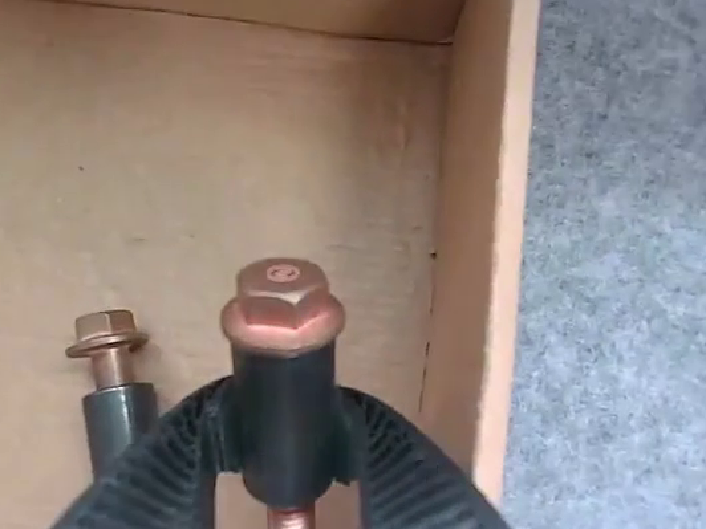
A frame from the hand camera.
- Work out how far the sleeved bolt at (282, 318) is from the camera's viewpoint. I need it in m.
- About 0.10 m
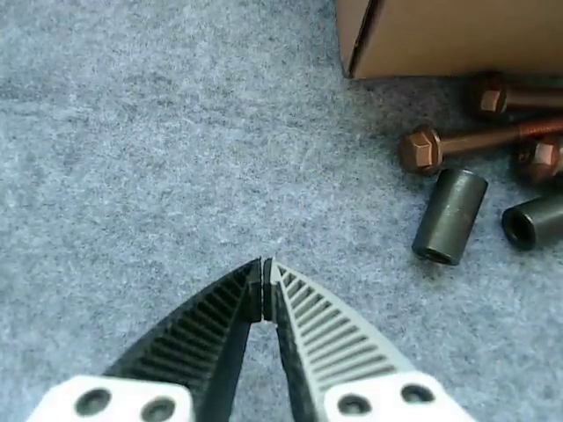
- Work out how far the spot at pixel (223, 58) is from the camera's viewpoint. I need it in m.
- About 0.16 m
